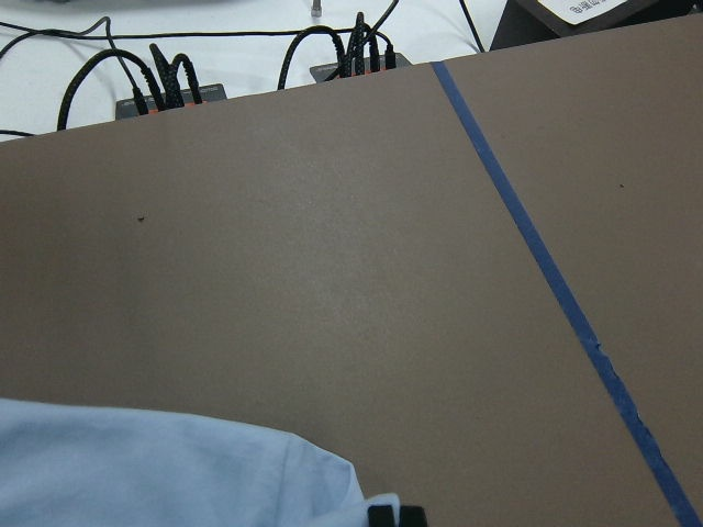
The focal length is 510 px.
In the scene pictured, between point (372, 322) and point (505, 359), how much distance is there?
7.2cm

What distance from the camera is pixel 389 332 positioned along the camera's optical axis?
0.268m

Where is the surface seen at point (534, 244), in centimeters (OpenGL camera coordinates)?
(10.7, 1.0, -30.0)

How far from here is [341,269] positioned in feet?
0.930

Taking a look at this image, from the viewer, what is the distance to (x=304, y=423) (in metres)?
0.243

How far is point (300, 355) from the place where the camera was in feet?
0.849

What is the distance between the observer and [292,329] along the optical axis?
0.265 meters

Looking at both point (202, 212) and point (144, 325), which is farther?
point (202, 212)

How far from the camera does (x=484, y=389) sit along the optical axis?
0.257m

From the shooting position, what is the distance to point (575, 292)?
286mm

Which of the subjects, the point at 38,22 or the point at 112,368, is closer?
the point at 112,368

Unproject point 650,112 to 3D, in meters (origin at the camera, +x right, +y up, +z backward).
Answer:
(0.212, 0.106, -0.360)

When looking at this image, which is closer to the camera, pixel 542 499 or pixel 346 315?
pixel 542 499

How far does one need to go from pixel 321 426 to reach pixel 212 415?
0.170 ft

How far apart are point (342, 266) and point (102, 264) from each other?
130 mm

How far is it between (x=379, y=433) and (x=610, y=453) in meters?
0.112

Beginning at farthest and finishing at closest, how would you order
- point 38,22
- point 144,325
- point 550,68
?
point 38,22
point 550,68
point 144,325

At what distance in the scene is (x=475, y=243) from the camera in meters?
0.298

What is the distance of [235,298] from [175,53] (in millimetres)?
344

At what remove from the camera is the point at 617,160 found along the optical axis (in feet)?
1.103

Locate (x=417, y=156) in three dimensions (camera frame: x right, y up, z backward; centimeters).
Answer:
(4.2, 6.8, -32.6)

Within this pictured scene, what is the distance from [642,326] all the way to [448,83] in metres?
0.202

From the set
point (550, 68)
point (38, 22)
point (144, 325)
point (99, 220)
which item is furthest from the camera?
point (38, 22)
